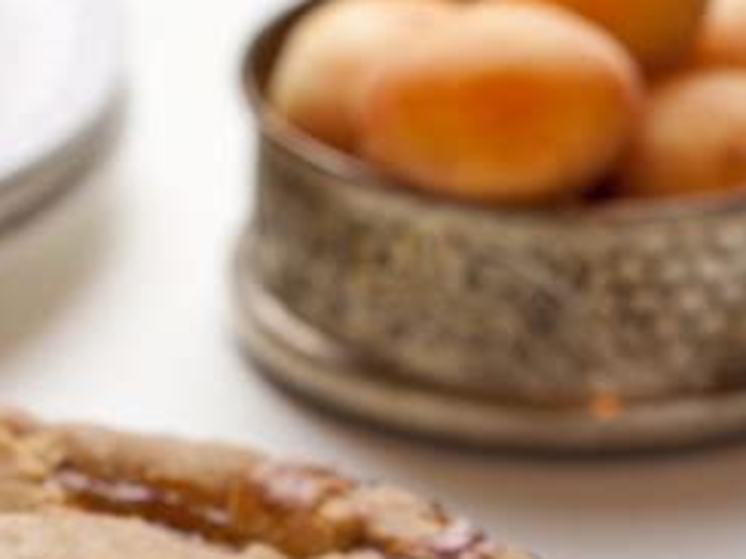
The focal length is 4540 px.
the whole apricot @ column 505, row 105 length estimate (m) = 0.04
